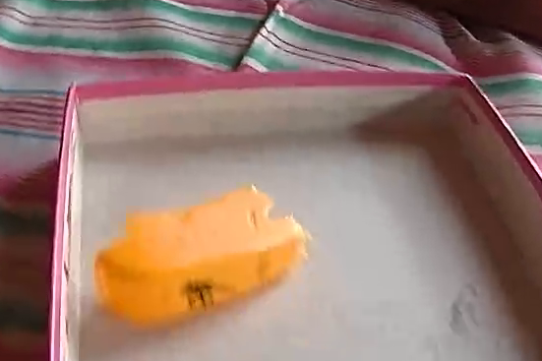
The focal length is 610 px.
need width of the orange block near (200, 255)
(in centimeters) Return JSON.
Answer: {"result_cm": 3.6}
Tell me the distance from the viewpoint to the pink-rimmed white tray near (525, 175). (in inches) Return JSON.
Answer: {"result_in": 8.8}
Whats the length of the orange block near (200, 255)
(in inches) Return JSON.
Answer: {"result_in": 3.0}
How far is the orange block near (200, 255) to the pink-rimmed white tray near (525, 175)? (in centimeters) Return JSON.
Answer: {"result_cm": 14.4}
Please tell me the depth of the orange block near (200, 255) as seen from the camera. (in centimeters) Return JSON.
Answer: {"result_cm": 19.5}
